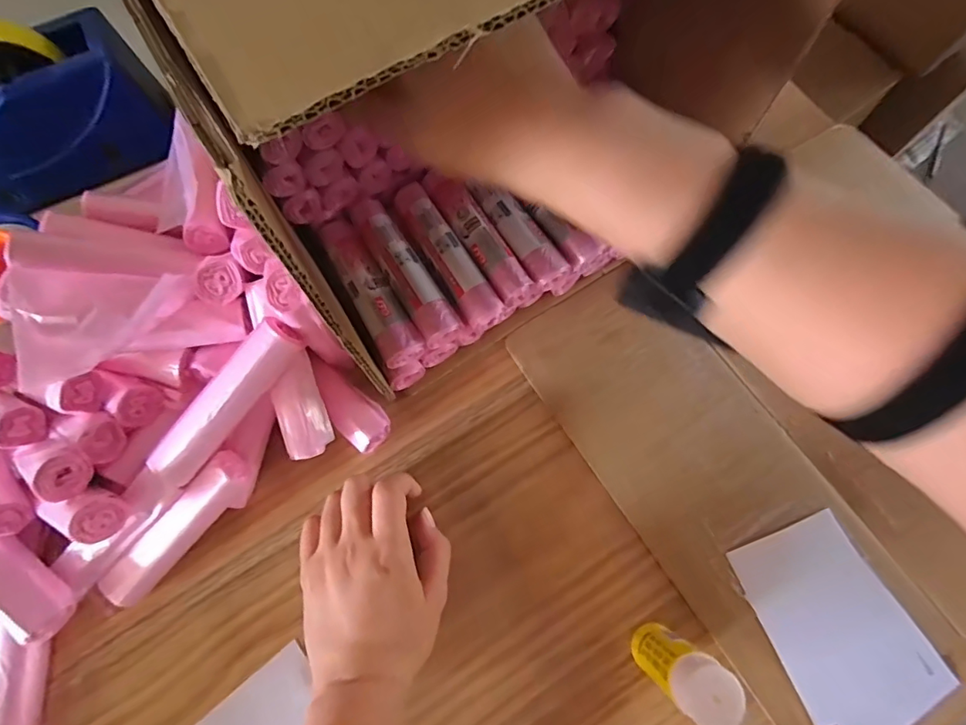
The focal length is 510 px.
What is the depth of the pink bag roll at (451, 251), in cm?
36.7
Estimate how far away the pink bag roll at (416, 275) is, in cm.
37.4
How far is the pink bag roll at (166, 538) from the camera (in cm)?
33.4
